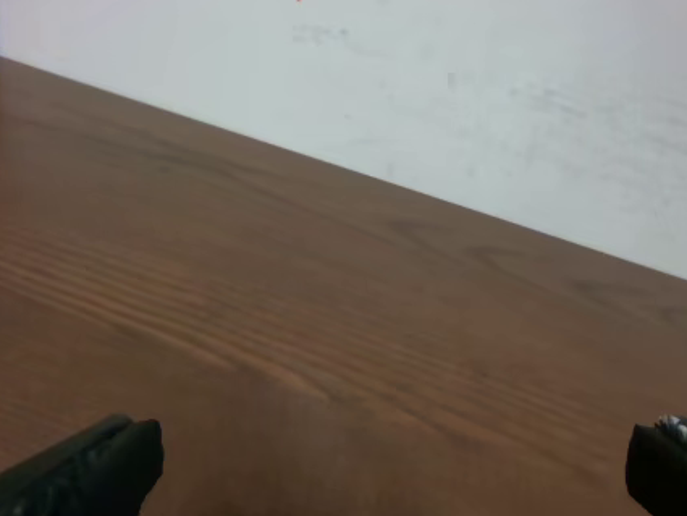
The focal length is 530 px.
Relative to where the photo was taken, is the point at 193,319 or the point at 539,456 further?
the point at 193,319

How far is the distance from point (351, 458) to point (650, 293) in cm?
40.7

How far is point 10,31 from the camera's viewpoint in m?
0.64

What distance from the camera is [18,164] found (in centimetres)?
47.1

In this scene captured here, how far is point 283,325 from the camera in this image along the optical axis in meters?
0.37

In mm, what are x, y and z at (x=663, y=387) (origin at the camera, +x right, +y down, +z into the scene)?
(261, 106, 400)

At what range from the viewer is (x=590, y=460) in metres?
0.32

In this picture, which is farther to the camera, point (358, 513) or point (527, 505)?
point (527, 505)

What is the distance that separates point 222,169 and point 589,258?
40.8 centimetres

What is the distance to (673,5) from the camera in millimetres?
461

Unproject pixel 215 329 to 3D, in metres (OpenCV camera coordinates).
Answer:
(-0.082, 0.047, 0.355)

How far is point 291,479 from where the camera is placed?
10.80 inches

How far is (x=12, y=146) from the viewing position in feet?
1.62

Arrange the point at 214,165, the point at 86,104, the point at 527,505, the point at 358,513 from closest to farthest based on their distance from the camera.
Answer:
the point at 358,513
the point at 527,505
the point at 214,165
the point at 86,104

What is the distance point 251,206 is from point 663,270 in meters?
0.47

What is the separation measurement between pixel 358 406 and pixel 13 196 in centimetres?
31.3

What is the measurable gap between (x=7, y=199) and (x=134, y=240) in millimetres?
101

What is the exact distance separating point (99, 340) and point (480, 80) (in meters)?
0.42

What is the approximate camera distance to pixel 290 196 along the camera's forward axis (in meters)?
0.53

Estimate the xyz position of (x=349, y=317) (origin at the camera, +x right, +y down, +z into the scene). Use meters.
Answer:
(0.006, 0.045, 0.395)

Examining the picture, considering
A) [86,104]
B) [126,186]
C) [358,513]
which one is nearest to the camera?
[358,513]

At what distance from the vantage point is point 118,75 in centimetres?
63.2

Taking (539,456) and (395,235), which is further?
(395,235)
